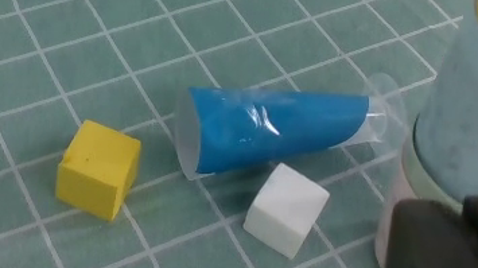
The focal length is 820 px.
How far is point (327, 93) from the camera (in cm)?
50.2
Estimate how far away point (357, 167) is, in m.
0.505
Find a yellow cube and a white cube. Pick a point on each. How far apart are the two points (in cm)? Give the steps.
Yellow cube: at (96, 174), depth ≈ 44.0 cm
White cube: at (288, 205), depth ≈ 44.8 cm
Offset across the image ≈ 10.6 cm
Depth offset = 44.8 - 44.0 = 0.8 cm
Distance = sqrt(offset across the image^2 + depth offset^2) = sqrt(10.6^2 + 0.8^2) = 10.6 cm
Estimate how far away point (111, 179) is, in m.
0.439
